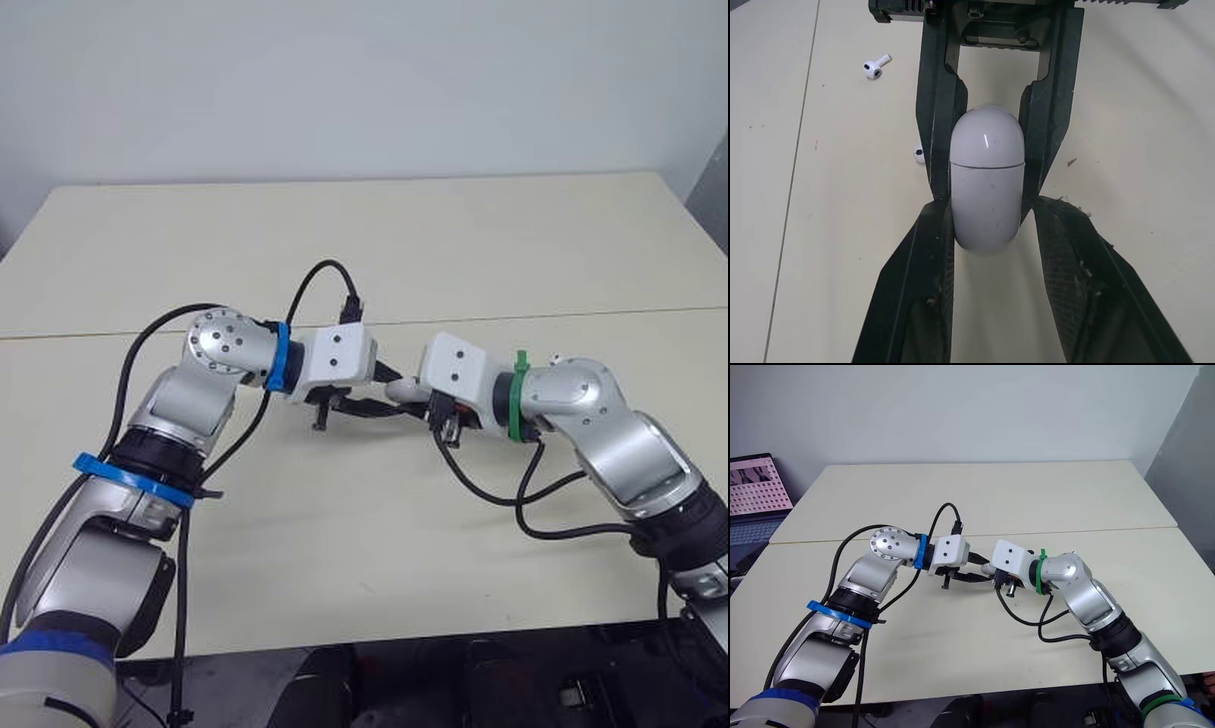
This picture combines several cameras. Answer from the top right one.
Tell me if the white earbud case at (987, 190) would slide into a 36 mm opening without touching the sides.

yes

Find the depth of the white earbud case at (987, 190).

8.2 cm

